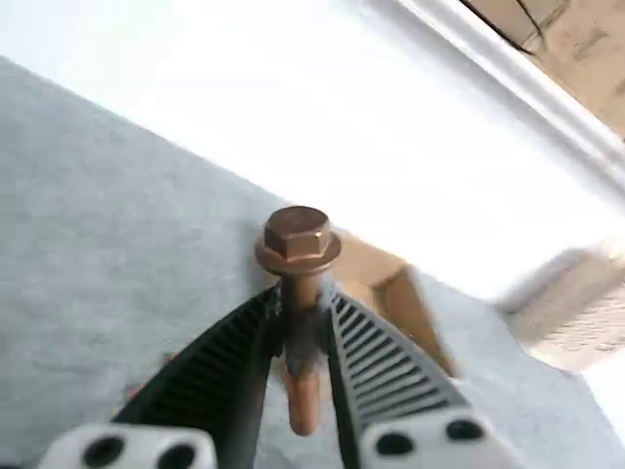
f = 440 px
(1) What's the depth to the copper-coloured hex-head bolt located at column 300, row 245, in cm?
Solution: 10.7 centimetres, roughly.
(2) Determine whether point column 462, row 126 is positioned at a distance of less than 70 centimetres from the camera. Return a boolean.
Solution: True
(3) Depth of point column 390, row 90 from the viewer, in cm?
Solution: Maybe 46.0 centimetres.
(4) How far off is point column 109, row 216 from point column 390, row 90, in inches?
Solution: 11.7 inches or so.
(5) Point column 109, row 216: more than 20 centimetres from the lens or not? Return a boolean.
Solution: True
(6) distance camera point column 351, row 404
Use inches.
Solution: I'd estimate 3.4 inches.
